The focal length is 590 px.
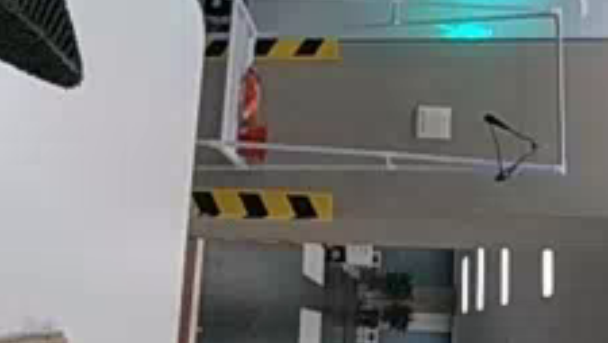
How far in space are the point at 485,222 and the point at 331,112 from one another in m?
0.726

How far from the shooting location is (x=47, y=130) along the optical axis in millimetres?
393

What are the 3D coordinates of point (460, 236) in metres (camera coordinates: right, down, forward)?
(0.682, 0.285, 2.526)

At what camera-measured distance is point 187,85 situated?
25.79 inches

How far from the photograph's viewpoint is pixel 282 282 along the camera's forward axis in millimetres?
5494

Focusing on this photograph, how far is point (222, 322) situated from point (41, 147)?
337.9 cm

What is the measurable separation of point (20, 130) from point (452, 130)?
197.6 cm

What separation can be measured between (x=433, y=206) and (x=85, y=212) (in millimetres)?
1820

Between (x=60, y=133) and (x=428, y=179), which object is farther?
(x=428, y=179)

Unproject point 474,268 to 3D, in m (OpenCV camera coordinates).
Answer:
(3.047, 1.749, 10.324)

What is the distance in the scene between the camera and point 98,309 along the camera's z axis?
0.456m

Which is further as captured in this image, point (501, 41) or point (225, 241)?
point (225, 241)

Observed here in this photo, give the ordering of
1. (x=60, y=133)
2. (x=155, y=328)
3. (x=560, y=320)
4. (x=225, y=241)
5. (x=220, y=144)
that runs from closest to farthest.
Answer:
(x=60, y=133), (x=155, y=328), (x=220, y=144), (x=225, y=241), (x=560, y=320)

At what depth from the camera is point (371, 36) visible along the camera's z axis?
2368 millimetres

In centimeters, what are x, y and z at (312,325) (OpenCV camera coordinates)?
(10.4, 196.5, 731.1)

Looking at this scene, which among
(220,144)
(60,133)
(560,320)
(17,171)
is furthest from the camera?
(560,320)

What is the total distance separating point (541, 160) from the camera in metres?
2.111

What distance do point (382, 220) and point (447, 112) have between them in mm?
472

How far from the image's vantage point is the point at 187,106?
65.6 centimetres

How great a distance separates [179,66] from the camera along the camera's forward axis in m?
0.630

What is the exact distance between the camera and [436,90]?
225.3 cm

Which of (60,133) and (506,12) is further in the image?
(506,12)

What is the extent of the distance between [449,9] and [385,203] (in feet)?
2.635
